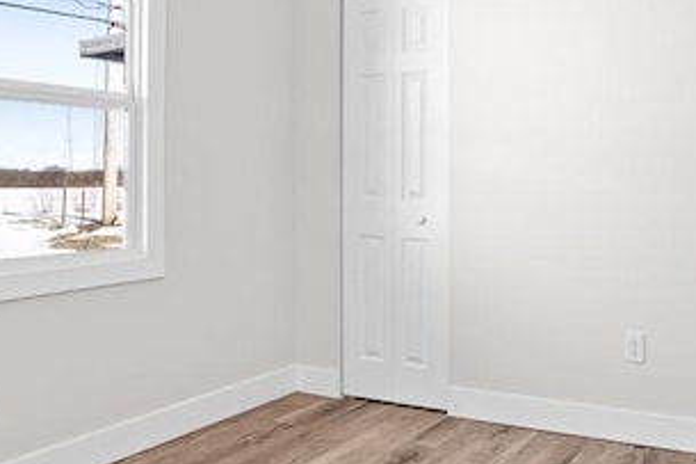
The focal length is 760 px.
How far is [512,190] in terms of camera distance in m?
3.41

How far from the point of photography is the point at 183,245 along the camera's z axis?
3.59 metres

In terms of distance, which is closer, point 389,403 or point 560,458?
point 560,458

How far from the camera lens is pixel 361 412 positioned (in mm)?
3768

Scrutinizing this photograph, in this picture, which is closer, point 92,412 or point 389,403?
point 92,412

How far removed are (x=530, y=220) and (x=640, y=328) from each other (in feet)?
2.23

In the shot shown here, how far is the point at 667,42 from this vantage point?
2.92 metres

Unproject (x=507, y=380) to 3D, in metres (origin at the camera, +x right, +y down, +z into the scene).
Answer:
(0.75, 0.69, 3.47)

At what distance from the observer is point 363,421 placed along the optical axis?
3621 mm

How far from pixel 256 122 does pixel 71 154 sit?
0.95 meters

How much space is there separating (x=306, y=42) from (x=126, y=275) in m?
1.55

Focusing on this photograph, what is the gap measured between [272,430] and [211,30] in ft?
6.04

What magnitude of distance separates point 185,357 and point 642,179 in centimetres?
216

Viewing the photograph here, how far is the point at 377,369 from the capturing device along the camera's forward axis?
3.94 meters

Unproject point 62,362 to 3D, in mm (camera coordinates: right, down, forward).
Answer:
(-1033, 477, 3119)

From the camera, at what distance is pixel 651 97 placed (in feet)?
9.76

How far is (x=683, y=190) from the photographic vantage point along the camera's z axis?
2.92m

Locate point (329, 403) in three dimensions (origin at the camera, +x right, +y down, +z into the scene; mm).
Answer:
(-68, 856, 3949)

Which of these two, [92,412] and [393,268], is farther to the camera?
[393,268]

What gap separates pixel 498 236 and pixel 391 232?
0.62 m

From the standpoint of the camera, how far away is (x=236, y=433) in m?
3.57
